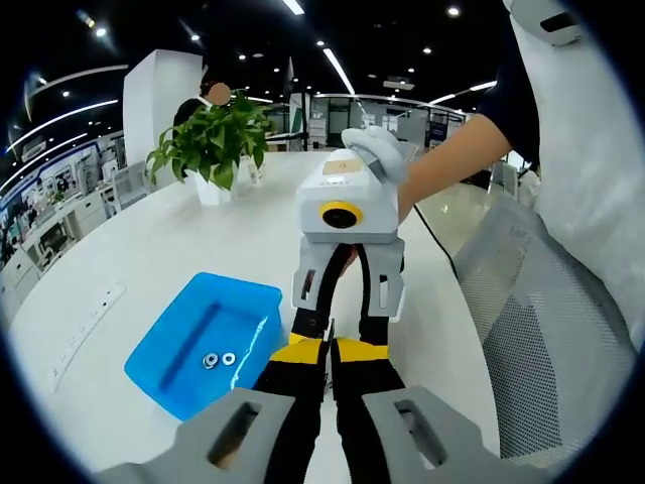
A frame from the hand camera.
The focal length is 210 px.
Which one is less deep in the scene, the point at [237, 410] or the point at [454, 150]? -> The point at [237, 410].
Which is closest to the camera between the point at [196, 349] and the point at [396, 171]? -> Pretty sure it's the point at [396, 171].
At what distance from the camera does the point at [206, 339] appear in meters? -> Looks like 0.206 m.
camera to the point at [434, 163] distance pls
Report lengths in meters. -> Somewhere near 0.212 m.
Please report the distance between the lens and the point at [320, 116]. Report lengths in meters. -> It's roughly 5.166 m from the lens.
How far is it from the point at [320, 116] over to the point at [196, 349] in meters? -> Just about 6.152 m.
